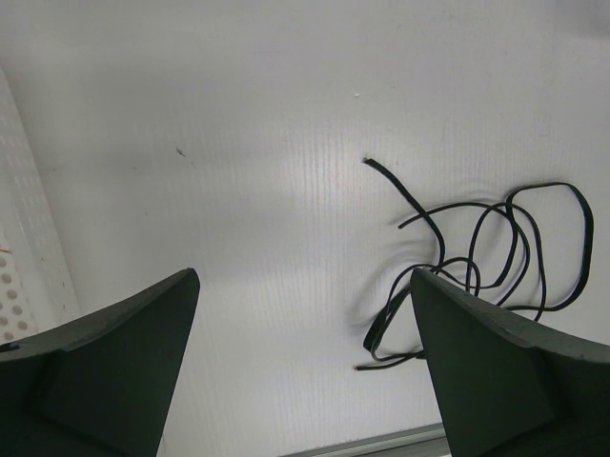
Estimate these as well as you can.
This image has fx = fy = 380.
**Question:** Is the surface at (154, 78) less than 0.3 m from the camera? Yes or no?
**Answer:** Yes.

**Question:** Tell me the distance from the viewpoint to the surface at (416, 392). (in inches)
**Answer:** About 13.8 in.

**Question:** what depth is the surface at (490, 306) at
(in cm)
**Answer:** About 10.2 cm.

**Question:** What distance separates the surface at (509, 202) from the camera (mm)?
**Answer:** About 320 mm.

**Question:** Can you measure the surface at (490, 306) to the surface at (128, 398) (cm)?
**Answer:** About 9.8 cm.

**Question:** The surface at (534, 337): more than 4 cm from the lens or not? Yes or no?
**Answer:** Yes.

